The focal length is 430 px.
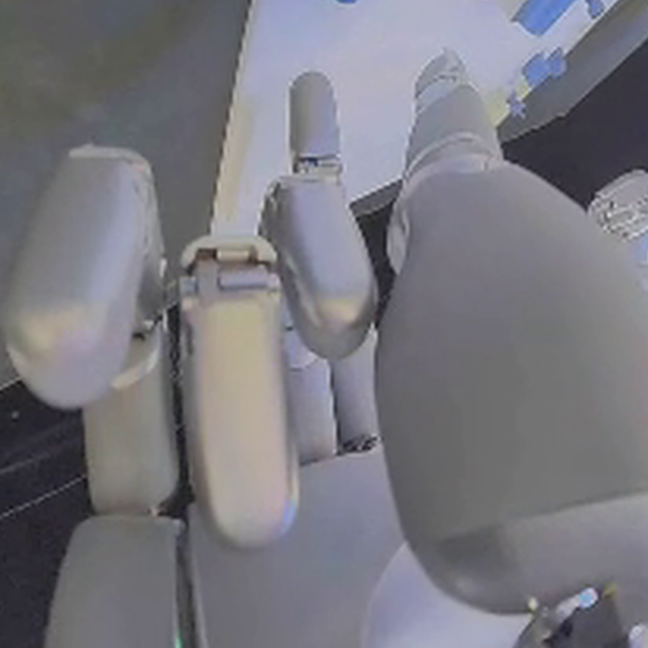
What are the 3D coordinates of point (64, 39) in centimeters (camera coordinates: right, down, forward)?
(-8.4, -6.4, 10.8)

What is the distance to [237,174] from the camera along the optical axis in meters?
0.247

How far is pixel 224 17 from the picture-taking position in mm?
134

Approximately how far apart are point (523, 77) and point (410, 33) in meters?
0.219

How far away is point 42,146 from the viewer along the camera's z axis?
14.2 cm

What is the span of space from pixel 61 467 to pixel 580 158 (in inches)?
52.31

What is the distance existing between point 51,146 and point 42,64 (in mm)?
39

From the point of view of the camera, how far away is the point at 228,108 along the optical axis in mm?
186

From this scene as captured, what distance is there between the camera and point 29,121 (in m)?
0.128

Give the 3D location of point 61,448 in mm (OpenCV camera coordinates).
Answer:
(-552, 229, 827)

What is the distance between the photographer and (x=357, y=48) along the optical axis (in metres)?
0.185

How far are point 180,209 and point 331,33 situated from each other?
134 mm

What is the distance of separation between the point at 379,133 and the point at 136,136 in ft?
0.615

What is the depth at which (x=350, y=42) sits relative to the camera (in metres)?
0.178

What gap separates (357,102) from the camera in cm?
23.7

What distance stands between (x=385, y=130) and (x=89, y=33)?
23.2 cm

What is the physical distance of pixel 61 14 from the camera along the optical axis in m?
0.099

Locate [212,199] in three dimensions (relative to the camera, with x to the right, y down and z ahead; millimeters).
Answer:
(-72, -60, 262)
